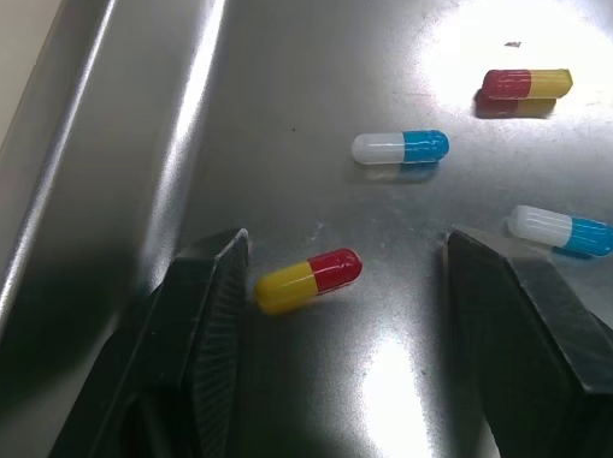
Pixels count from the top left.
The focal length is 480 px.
1. How much length does the glossy red-yellow capsule at (288, 289) have? Answer in a sentence.
At full length, the glossy red-yellow capsule at (288, 289) measures close to 0.022 m.
2. Guess how far the glossy red-yellow capsule at (288, 289) is from the lens. Answer in a sentence.
The z-distance from the camera to the glossy red-yellow capsule at (288, 289) is 0.094 m.
